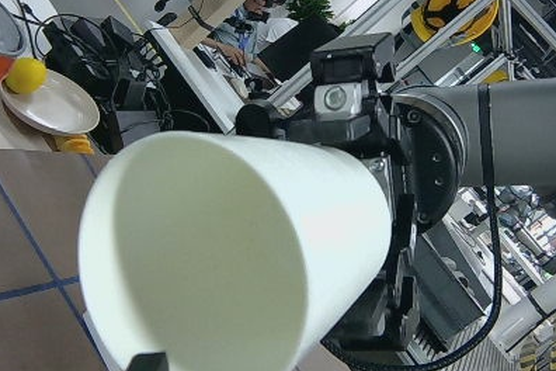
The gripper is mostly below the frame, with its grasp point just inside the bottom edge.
How far does the cup seen at <229, 246> sit to either side of the jaws?
(1) right: 4 centimetres
(2) left: 4 centimetres
Answer: 2
What's the depth of the cup seen at <229, 246> in this frame?
(1) 9 centimetres
(2) 18 centimetres
Answer: 2
In the end effector frame, what up/down move lines me up with the cup seen at <229, 246>?
(1) up: 2 centimetres
(2) down: 2 centimetres
Answer: 1
